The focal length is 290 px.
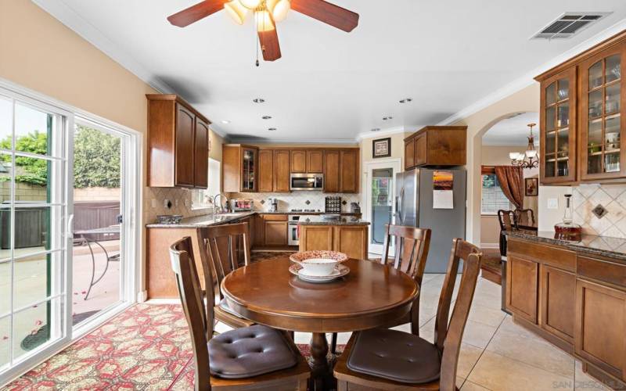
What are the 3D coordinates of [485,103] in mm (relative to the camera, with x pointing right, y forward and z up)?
(2337, 3900, 1246)

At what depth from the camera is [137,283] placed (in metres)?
3.11

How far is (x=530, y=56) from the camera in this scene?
276cm

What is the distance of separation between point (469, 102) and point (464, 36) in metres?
1.86

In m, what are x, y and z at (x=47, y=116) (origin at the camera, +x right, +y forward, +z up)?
(-1.96, 2.12, 0.58)

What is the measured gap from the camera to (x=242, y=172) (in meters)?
6.17

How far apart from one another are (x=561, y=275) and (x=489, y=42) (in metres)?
2.00

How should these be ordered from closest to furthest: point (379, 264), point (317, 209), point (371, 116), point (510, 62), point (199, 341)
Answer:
point (199, 341) → point (379, 264) → point (510, 62) → point (371, 116) → point (317, 209)

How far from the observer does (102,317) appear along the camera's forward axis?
2.71 m

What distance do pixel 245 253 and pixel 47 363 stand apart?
155 centimetres

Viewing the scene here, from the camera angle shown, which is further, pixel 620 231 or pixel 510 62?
pixel 510 62

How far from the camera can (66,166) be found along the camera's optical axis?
7.36 feet

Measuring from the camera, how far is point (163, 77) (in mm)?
3283

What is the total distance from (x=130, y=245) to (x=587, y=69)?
445 centimetres

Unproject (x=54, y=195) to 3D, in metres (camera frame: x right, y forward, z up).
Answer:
(-1.96, 2.18, 0.00)

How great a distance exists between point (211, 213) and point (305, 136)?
2.61 m

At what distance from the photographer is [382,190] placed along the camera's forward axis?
5797mm

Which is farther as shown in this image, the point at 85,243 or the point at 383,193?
the point at 383,193

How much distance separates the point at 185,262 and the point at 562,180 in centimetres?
302

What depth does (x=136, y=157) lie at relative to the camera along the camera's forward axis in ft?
10.0

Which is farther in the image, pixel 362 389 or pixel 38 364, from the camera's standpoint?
pixel 38 364

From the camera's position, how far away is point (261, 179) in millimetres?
6605

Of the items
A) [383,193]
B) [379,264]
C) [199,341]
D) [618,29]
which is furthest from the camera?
[383,193]
